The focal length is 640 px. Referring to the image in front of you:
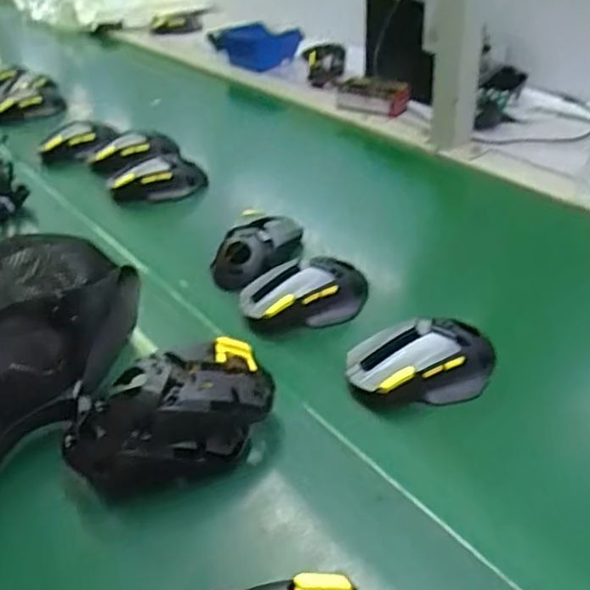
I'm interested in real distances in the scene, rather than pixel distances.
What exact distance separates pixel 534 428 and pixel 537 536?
6.97 inches

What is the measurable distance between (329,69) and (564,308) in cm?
52.5

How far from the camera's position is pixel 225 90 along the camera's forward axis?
1131 millimetres

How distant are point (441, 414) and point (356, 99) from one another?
0.512 meters

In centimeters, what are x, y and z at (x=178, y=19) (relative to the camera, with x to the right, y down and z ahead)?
(-23.8, -56.5, 132.1)

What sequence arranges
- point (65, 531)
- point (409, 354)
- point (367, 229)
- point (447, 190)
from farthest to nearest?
point (367, 229) → point (447, 190) → point (409, 354) → point (65, 531)

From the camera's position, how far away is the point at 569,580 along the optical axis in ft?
3.285

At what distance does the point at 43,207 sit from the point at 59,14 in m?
0.779

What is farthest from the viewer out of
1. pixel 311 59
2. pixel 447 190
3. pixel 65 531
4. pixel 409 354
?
pixel 311 59

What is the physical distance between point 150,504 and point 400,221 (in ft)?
2.013

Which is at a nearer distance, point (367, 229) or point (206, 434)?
point (206, 434)

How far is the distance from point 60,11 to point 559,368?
1201mm

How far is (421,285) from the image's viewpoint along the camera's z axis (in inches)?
36.71

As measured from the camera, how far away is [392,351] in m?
0.479

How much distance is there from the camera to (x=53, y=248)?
54.8 cm

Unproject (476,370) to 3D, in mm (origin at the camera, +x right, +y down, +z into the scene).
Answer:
(135, 56, 476)

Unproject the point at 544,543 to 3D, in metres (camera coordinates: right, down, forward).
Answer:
(0.398, 0.397, 1.018)

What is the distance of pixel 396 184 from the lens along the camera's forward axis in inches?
35.67

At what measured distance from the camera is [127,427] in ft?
1.334

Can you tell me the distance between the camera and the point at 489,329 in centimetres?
95.8

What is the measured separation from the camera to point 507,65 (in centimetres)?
94.7

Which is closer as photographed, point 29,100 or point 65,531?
point 65,531

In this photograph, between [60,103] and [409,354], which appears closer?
[409,354]
